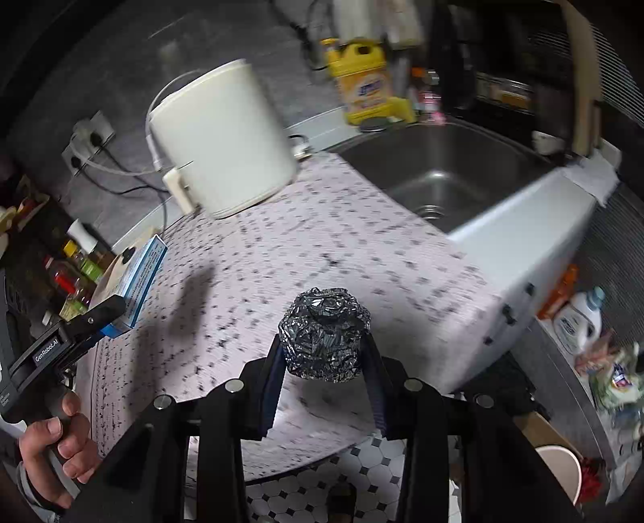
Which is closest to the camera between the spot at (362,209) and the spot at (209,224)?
the spot at (362,209)
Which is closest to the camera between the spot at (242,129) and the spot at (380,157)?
the spot at (242,129)
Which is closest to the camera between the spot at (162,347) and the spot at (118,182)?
the spot at (162,347)
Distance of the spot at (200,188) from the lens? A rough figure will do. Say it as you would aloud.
thirty-eight centimetres
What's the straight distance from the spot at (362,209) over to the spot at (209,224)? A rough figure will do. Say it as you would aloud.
thirty-one centimetres
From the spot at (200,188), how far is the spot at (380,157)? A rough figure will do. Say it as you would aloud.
thirty-nine centimetres
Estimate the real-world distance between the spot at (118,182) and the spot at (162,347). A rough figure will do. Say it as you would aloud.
forty-nine centimetres
